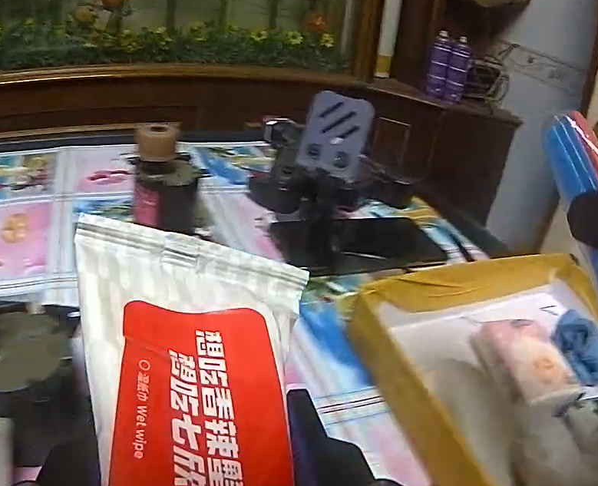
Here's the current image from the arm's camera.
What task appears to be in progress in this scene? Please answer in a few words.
Moving a wet wipe packet.
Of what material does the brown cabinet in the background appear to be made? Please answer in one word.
Wood
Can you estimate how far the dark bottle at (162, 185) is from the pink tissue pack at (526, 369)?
Estimated: 29.9 cm.
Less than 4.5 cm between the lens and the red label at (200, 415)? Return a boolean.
false
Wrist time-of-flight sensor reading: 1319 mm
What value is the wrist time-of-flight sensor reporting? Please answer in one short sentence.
The wrist time-of-flight sensor is reporting 1319 mm.
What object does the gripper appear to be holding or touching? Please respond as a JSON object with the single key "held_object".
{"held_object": "white and red wet wipe packet"}
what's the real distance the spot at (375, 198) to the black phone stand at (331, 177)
I get 11.8 cm.
